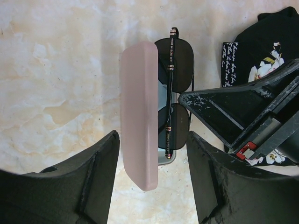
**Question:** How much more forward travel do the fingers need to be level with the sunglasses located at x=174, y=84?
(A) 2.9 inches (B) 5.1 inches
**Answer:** (A) 2.9 inches

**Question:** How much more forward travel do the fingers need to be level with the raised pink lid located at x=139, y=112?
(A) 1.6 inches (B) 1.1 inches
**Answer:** (A) 1.6 inches

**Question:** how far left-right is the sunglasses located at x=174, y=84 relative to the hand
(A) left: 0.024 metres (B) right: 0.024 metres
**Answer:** (B) right: 0.024 metres

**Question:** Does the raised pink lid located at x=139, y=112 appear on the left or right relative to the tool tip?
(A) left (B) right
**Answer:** (A) left

